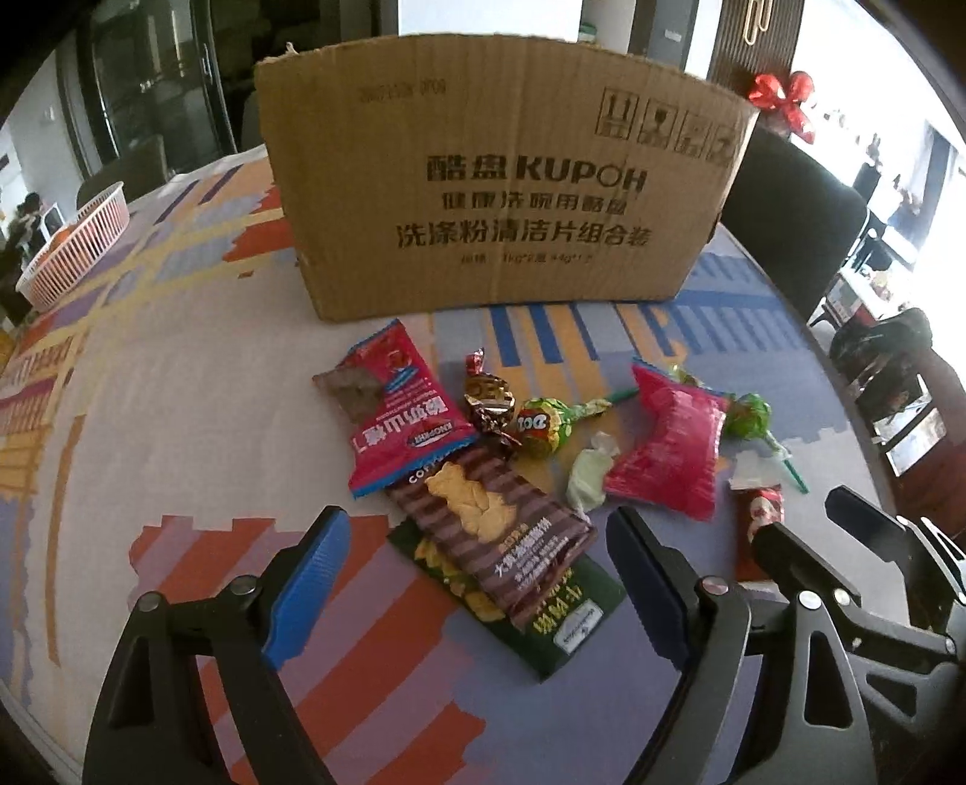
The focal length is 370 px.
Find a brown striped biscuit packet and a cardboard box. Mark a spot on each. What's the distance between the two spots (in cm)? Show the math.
Brown striped biscuit packet: at (501, 529), depth ≈ 12.8 cm
Cardboard box: at (441, 170), depth ≈ 13.1 cm
Difference in the image plane ≈ 14.4 cm
Depth difference = 13.1 - 12.8 = 0.3 cm
Total distance = sqrt(difference in the image plane^2 + depth difference^2) = sqrt(14.4^2 + 0.3^2) = 14.4 cm
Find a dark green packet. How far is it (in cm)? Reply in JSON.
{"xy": [585, 595], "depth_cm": 12.2}
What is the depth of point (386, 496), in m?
0.153
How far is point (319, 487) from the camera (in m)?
0.153
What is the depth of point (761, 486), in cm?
15.8
